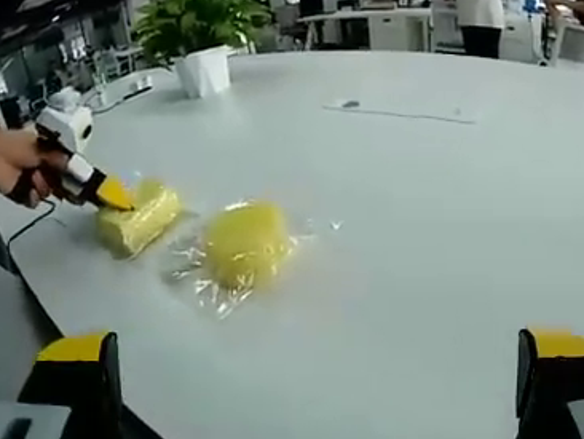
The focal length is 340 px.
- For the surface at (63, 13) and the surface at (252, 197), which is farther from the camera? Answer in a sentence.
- The surface at (63, 13) is further.
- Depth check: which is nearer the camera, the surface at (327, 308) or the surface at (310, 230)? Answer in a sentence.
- The surface at (327, 308) is closest.
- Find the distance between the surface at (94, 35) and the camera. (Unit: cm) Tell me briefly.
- About 483.2 centimetres.
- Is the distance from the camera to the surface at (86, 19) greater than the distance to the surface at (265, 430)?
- Yes.
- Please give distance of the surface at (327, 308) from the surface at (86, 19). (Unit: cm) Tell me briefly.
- approx 690.6 centimetres
